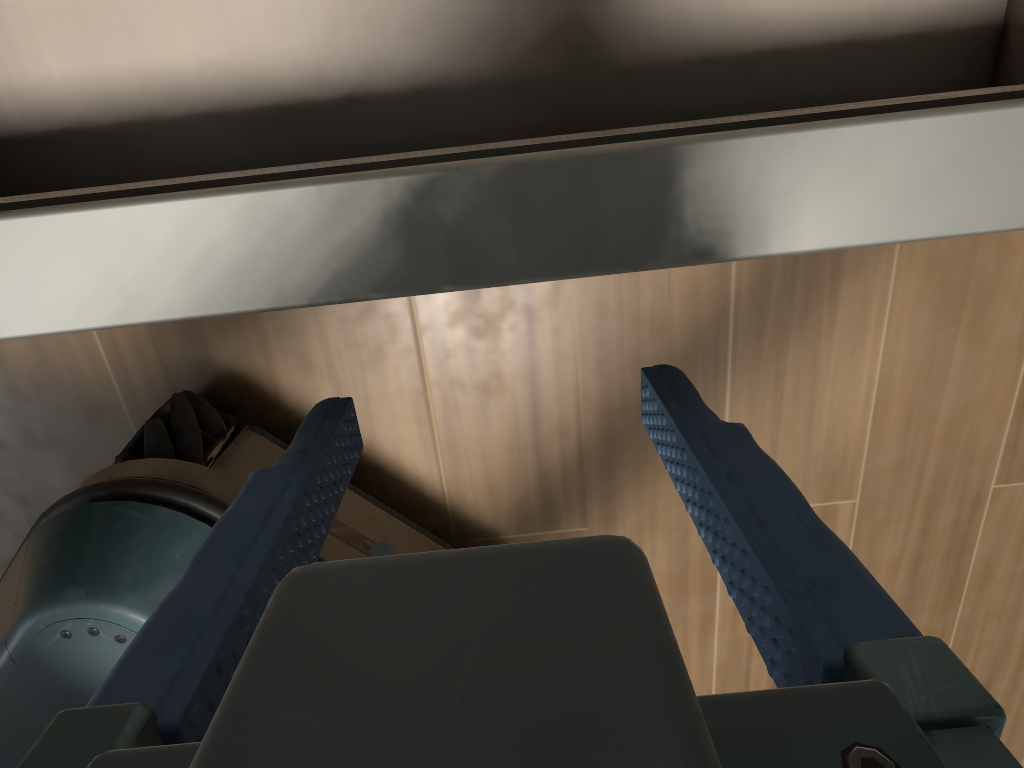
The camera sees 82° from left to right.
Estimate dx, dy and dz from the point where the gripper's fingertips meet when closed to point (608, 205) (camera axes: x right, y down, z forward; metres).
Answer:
(0.029, -0.053, -0.016)

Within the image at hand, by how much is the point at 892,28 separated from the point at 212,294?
28.2 cm

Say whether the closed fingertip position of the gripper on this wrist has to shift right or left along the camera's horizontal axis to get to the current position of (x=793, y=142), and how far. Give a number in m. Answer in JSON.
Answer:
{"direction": "right", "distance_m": 0.075}

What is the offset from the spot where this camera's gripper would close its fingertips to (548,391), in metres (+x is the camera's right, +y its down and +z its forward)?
(0.044, 0.001, 0.478)

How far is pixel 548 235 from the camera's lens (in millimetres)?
155

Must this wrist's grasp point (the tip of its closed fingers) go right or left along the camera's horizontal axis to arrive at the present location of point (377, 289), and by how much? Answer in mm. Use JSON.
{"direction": "left", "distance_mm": 33}

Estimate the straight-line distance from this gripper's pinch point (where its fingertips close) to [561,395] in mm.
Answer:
484

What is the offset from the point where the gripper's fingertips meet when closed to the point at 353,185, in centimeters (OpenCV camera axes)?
(-3.6, -5.7, -2.0)

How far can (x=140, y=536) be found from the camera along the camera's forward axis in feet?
1.471

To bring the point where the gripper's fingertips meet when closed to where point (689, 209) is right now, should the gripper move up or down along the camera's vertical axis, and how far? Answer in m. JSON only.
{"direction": "up", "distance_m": 0.052}

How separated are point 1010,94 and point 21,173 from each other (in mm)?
361

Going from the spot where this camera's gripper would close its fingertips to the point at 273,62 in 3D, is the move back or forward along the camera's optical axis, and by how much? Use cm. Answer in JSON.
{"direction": "forward", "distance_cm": 7.3}

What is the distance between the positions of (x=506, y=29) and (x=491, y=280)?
142mm

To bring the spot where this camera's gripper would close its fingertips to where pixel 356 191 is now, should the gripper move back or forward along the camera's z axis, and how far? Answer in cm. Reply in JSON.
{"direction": "back", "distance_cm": 2.0}

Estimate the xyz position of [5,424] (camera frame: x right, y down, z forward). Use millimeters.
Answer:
(-554, 44, 642)

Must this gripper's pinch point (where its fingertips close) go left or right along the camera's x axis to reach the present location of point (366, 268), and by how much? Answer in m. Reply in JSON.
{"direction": "left", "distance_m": 0.035}

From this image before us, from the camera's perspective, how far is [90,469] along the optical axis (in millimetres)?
667

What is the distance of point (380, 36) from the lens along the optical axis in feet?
0.785

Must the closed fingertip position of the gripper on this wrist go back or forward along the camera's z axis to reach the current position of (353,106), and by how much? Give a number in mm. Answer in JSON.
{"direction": "forward", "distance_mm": 81}

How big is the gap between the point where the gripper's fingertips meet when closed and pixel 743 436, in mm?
69
